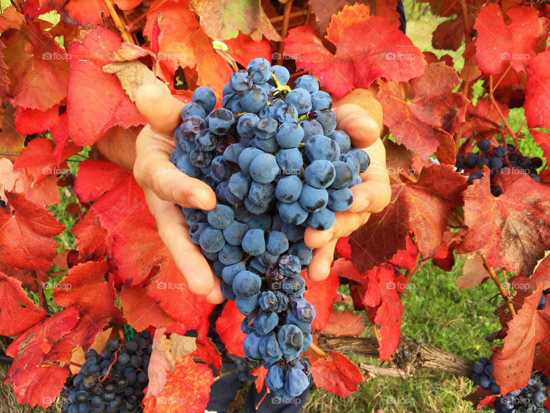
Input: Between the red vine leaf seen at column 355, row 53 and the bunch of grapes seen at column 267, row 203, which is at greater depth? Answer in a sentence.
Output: Between the red vine leaf seen at column 355, row 53 and the bunch of grapes seen at column 267, row 203, the object deeper in the scene is the red vine leaf.
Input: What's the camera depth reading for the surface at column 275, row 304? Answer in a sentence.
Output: The z-distance from the camera to the surface at column 275, row 304 is 34.7 cm.
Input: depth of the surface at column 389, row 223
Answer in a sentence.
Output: From the lens, the surface at column 389, row 223 is about 44.2 cm away.
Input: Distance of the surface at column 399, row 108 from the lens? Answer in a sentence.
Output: The photo places the surface at column 399, row 108 at a depth of 45.0 cm.
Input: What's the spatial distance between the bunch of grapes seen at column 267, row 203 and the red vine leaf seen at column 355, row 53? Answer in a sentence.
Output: Between the bunch of grapes seen at column 267, row 203 and the red vine leaf seen at column 355, row 53, the distance is 17.0 cm.
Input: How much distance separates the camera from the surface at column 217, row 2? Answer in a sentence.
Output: The surface at column 217, row 2 lies at roughly 41.8 cm from the camera.
